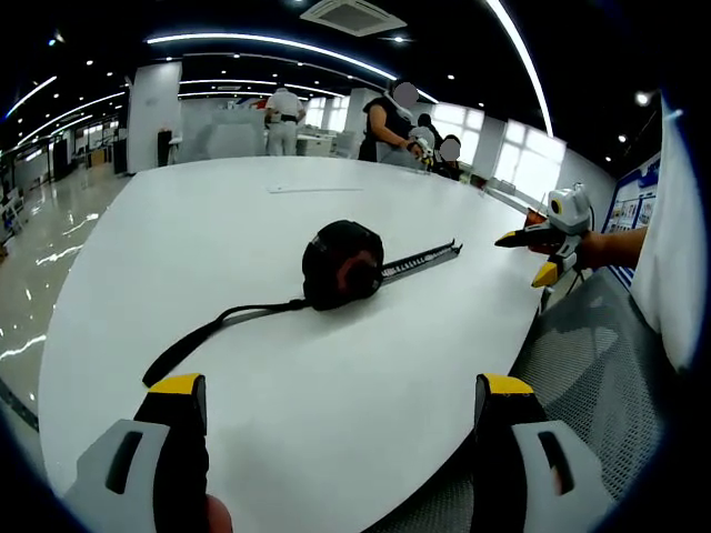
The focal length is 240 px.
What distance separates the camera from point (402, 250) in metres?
0.405

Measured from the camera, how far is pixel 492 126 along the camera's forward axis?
4.245 meters

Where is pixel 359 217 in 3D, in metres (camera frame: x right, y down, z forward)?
(0.018, -0.114, 0.501)

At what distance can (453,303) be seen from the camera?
30.1 centimetres

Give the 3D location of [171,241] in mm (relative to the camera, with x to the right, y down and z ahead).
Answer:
(-286, -45, 295)

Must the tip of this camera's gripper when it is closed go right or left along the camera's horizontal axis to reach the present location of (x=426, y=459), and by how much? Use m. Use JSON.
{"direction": "right", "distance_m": 0.054}

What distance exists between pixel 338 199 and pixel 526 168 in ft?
19.345

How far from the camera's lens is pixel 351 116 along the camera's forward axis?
570.4cm

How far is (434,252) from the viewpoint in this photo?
1.288ft

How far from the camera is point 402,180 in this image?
1.049 meters

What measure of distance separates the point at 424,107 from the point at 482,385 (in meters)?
7.393

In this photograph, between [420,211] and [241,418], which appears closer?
[241,418]

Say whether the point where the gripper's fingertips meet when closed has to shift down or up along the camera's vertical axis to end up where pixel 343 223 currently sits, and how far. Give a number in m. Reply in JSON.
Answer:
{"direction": "up", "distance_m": 0.104}

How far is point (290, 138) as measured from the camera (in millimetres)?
2409

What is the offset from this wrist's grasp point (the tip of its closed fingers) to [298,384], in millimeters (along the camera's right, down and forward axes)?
(-46, 33, 54)

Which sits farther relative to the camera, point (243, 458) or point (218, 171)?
point (218, 171)

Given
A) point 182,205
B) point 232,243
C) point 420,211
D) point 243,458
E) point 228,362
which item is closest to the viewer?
point 243,458

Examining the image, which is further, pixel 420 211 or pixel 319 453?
pixel 420 211

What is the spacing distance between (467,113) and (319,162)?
19.541 ft

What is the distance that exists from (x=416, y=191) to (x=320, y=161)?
0.513 metres

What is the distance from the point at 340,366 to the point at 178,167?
102.0cm

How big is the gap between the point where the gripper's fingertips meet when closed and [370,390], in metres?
0.077

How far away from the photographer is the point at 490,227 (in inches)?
28.49

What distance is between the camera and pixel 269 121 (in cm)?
221.3

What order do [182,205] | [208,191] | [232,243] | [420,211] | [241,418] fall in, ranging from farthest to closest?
[420,211]
[208,191]
[182,205]
[232,243]
[241,418]

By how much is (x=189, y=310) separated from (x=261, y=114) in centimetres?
121.0

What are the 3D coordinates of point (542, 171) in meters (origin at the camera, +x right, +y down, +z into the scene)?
(4.477, -2.298, 3.760)
